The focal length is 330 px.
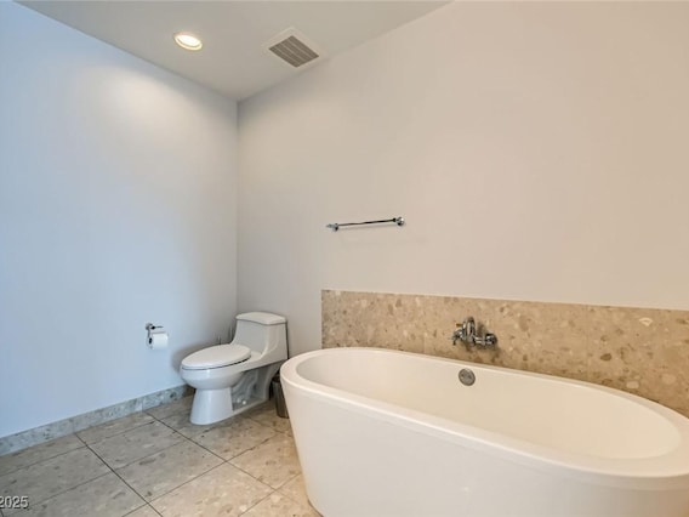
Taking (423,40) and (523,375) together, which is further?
(423,40)

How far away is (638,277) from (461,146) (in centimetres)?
100

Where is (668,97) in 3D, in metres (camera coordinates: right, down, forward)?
(1.28, -0.63, 1.30)

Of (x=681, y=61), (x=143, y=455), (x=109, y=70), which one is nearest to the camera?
(x=681, y=61)

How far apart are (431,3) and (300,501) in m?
2.60

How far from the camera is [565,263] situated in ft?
4.96

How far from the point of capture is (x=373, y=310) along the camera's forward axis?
6.98 feet

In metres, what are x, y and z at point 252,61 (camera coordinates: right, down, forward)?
(-0.65, -1.40, 2.37)

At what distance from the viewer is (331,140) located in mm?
2325

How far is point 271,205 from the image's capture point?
107 inches

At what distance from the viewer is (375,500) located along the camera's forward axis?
1.19 metres

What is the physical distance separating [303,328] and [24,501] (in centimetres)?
159

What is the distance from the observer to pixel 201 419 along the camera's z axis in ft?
7.20

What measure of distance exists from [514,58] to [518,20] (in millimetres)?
185

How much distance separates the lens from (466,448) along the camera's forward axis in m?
0.96

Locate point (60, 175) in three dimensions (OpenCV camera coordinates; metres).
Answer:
(-1.71, -0.50, 2.03)

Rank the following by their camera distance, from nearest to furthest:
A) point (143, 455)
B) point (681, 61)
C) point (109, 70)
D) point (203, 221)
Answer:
point (681, 61) < point (143, 455) < point (109, 70) < point (203, 221)

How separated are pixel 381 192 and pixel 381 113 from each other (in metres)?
0.50

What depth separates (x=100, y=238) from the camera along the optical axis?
2.18 meters

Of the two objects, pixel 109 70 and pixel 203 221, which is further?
pixel 203 221

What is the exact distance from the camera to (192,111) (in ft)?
8.72

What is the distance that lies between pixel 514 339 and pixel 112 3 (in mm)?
2805

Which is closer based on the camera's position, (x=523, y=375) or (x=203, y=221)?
(x=523, y=375)
